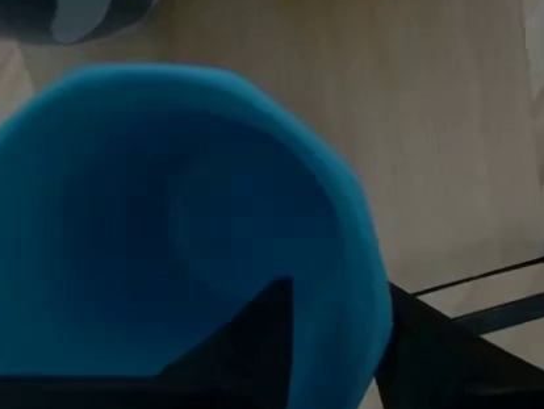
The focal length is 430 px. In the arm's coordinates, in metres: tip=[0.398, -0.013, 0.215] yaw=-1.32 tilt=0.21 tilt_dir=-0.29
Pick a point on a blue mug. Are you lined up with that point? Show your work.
Blue mug: at (155, 195)
Spot straight below the gripper: (279, 203)
Offset right in the image ≈ -0.056 m
Offset up in the image ≈ 0.023 m
Image right, in the arm's axes = (cos(yaw), sin(yaw)) = (cos(-1.32), sin(-1.32)) = (0.248, -0.969)
Image up, in the arm's axes = (-sin(yaw), cos(yaw)) = (0.969, 0.248)
Move = offset right × image right + offset up × image up = -0.056 × (0.248, -0.969) + 0.023 × (0.969, 0.248) = (0.008, 0.060) m
Goal = tip + move = (0.398, -0.013) + (0.008, 0.060) = (0.406, 0.047) m
Distance to move = √(0.008² + 0.060²) = 0.061 m
Lined up (within 0.02 m)? 0.061 ≥ 0.02, so no
